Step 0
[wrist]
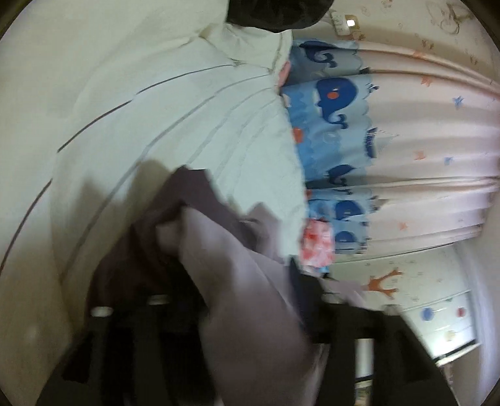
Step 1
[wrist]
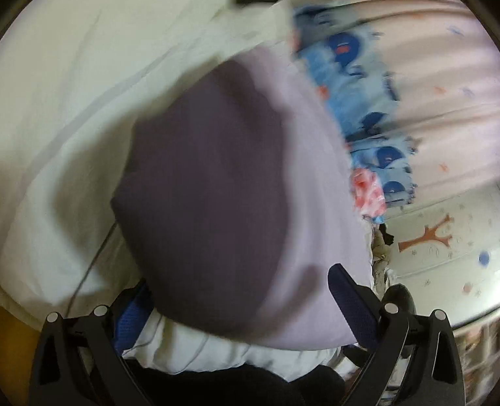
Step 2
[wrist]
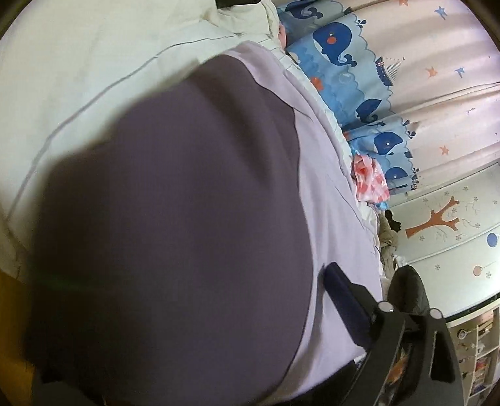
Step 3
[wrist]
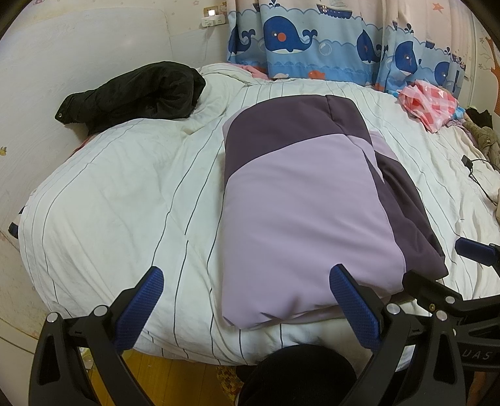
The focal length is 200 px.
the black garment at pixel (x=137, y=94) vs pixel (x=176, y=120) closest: The black garment at pixel (x=137, y=94)
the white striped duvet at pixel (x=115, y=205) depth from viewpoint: 29.5 cm
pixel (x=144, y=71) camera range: 41.3 cm
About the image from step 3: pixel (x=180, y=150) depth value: 50.8 cm
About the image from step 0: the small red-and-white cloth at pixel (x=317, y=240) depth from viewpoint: 99.6 cm
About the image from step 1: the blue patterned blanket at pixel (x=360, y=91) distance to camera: 85.8 cm
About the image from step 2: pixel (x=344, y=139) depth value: 96.2 cm
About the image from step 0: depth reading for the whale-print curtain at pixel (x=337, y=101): 80.4 cm
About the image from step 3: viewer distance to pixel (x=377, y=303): 6.6 cm
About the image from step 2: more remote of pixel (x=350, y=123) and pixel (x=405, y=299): Pixel (x=350, y=123)
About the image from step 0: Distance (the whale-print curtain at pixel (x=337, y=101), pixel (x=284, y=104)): 26.2 cm
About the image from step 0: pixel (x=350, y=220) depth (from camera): 124.6 cm
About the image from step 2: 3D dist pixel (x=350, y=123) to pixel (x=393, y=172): 55.4 cm
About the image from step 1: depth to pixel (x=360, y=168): 94.7 cm
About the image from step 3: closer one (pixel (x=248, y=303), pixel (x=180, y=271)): Pixel (x=248, y=303)
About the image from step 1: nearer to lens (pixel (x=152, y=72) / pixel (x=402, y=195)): Pixel (x=152, y=72)
